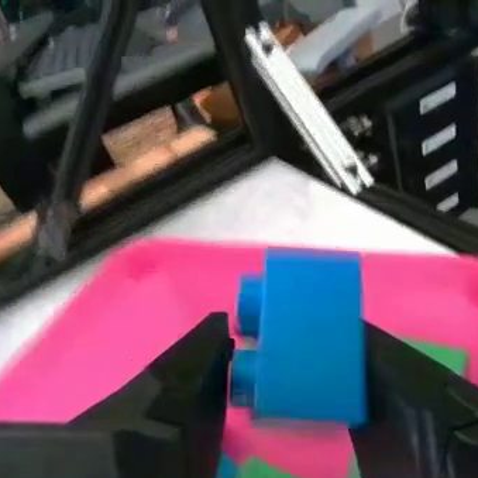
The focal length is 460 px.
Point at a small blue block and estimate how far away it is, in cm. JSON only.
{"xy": [315, 333], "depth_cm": 8.3}
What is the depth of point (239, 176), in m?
0.412
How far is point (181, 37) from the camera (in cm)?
63.5
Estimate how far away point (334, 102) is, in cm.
43.1
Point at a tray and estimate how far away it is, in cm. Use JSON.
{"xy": [123, 325], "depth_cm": 24.7}
